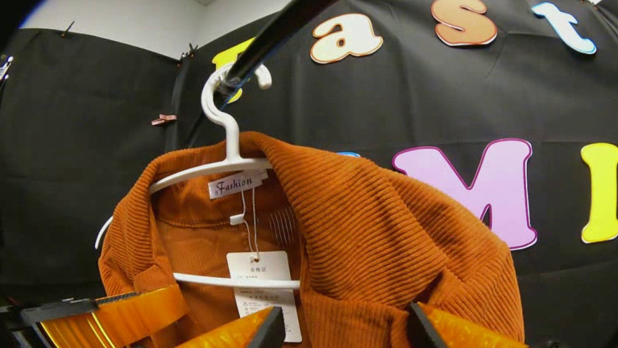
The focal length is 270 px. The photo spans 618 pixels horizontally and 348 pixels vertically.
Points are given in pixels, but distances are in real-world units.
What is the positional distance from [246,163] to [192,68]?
106.0 centimetres

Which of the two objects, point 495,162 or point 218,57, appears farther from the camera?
point 218,57

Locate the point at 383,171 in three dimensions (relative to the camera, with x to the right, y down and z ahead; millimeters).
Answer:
(44, -2, 148)

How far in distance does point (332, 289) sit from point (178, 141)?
3.148 ft

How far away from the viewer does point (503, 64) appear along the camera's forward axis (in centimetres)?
47.2

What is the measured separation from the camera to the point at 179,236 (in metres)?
0.194

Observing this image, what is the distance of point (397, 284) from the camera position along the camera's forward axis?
0.405 feet

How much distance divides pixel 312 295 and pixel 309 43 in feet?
2.659

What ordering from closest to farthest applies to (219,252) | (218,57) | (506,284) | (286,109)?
(506,284)
(219,252)
(286,109)
(218,57)

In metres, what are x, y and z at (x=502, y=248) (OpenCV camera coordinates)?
(0.112, 0.048, 0.113)

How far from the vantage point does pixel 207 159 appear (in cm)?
19.3

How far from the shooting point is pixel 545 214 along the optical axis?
0.387m

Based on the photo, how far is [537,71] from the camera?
423 mm

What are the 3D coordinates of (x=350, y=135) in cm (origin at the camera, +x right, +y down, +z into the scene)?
(9.9, -10.7, 61.8)

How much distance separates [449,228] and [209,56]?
1.116m

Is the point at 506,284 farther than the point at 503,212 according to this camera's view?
No

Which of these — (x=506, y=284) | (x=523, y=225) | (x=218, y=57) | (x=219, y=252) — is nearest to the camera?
(x=506, y=284)

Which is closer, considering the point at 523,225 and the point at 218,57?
the point at 523,225

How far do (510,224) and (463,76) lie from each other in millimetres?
423

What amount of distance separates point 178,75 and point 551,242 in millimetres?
1493

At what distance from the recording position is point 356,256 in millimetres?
133

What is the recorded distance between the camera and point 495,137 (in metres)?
0.470

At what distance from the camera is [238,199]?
184 millimetres
